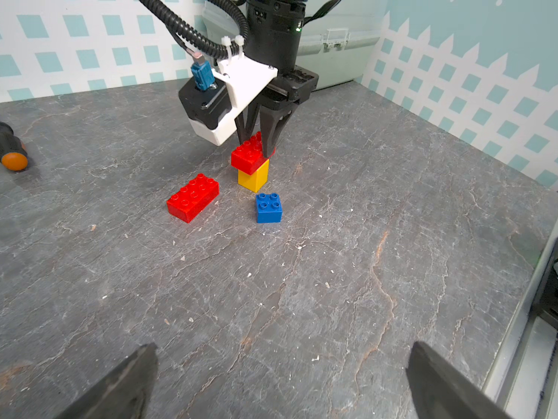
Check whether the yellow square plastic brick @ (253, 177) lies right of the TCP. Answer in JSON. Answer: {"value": false}
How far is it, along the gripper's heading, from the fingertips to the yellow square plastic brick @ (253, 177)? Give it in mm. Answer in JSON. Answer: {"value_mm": 270}
